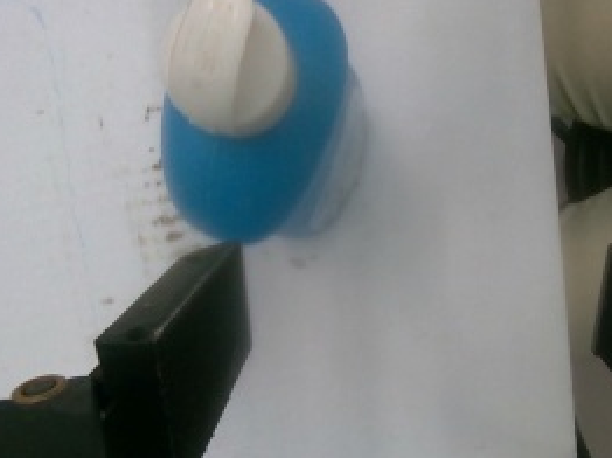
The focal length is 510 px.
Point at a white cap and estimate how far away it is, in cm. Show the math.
Location: (227, 73)
Opposite edges: (181, 111), (272, 20)
Size in the image = √((272 - 181)² + (111 - 20)²) = 129 px
Actual size ≈ 3.2 cm
Depth = focal length · actual size / size in the image = 510 · 3.2 / 129 = 12.7 cm
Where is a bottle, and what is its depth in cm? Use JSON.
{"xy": [262, 108], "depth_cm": 12.5}
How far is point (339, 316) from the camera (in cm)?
32.0
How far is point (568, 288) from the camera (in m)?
0.455
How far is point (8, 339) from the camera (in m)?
0.329
